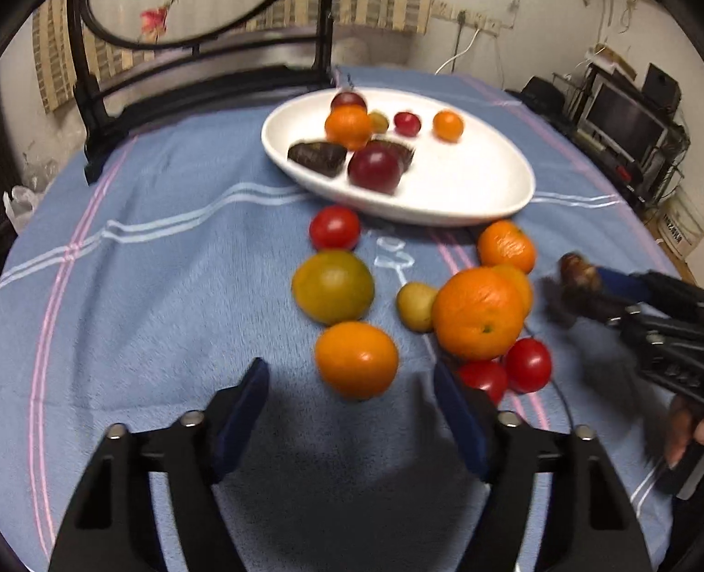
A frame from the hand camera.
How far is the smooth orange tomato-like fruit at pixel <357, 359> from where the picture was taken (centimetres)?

11.1cm, roughly.

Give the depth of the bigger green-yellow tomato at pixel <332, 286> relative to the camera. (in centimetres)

Maybe 12.9cm.

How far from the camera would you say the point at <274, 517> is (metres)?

Around 0.091m.

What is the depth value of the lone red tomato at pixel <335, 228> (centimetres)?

Depth: 16.3cm.

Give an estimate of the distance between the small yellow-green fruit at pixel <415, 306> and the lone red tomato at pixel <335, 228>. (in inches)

They're about 2.6in apart.

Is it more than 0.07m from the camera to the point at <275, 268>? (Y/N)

Y

